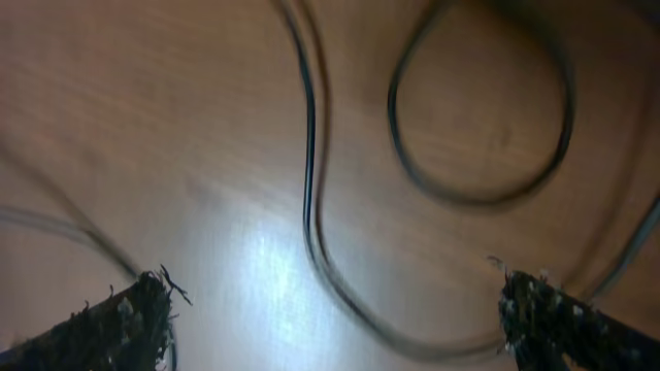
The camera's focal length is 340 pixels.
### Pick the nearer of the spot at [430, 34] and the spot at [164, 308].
Looking at the spot at [430, 34] and the spot at [164, 308], the camera sits closer to the spot at [164, 308].

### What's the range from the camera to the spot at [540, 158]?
The camera is separated from the spot at [540, 158] by 7.7 inches.

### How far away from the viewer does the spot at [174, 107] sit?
Relative to the camera, the spot at [174, 107] sits at a depth of 8.7 inches.

